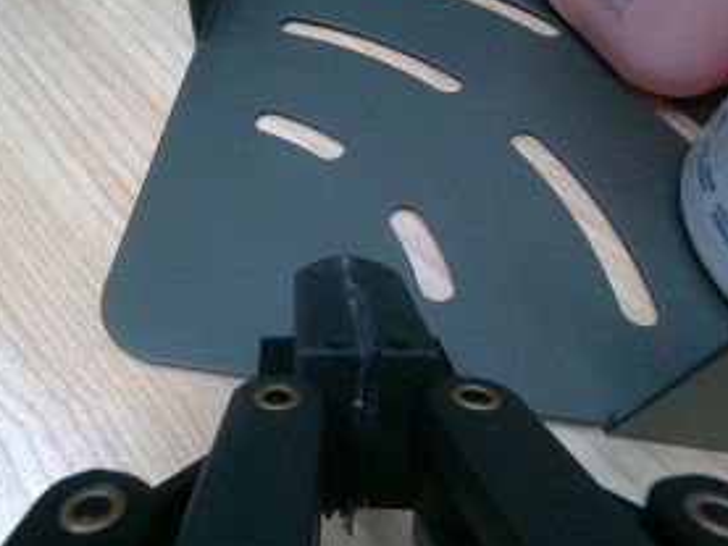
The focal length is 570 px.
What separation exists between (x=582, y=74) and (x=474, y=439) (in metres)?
0.132

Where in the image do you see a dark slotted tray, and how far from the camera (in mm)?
(256, 216), 130 mm

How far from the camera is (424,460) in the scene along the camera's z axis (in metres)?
0.076

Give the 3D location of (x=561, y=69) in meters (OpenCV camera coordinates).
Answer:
(0.053, -0.056, 0.166)

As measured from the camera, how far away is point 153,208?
0.128 metres

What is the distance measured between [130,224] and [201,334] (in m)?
0.034

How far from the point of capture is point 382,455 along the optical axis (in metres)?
0.078

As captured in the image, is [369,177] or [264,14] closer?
[369,177]

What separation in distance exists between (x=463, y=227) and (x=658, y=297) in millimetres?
42

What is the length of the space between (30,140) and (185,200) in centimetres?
4.9

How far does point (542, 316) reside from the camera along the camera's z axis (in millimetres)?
123

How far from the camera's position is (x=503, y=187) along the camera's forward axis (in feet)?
0.462

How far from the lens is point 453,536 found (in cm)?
7.0

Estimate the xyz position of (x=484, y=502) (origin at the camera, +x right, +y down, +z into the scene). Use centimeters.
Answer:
(1.2, 2.3, 5.8)

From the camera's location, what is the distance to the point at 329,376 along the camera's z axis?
77mm

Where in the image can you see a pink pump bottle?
(676, 19)

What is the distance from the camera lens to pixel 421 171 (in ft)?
0.464

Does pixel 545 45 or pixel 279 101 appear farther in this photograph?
pixel 545 45

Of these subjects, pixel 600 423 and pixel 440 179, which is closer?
pixel 600 423
